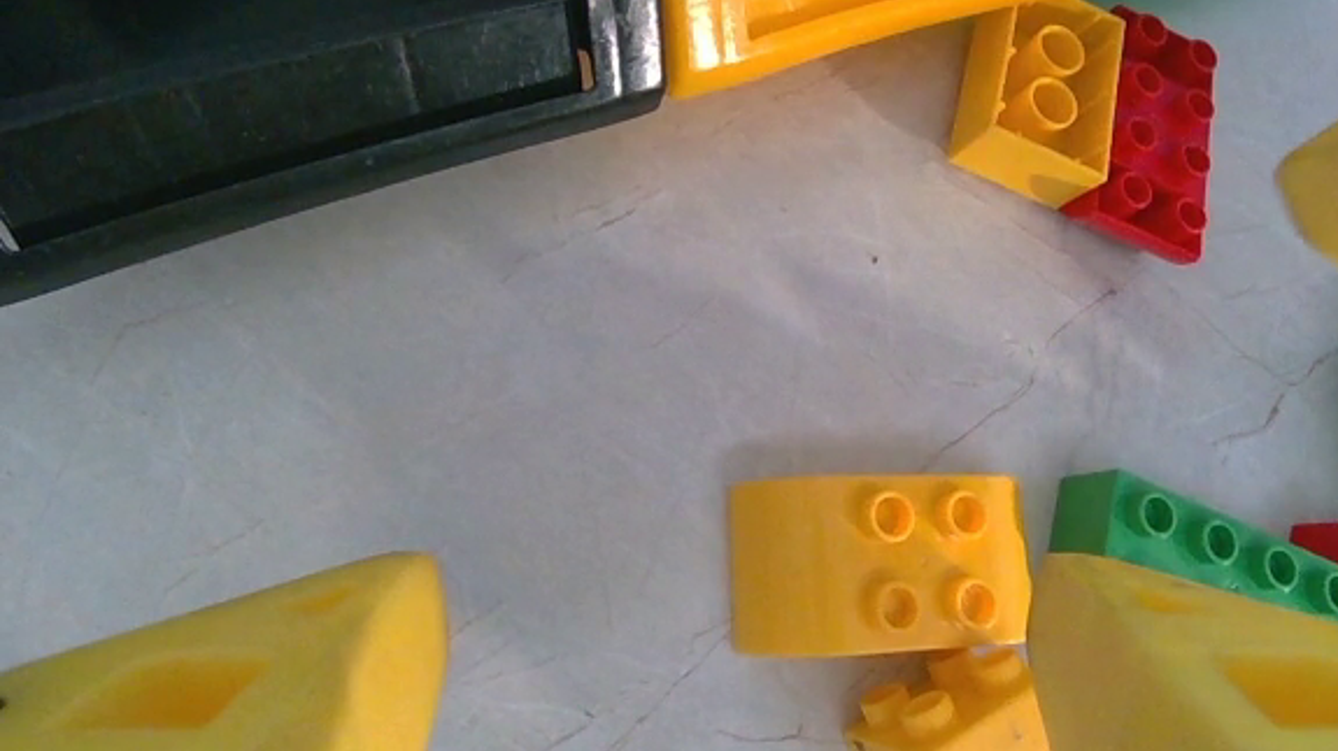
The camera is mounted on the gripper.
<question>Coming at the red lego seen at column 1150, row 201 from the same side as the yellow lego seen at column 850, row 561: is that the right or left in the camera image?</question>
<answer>left</answer>
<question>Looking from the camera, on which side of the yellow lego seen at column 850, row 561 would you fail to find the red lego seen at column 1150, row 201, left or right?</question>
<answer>left</answer>
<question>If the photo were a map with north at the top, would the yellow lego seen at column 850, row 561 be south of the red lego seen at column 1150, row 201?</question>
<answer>yes</answer>
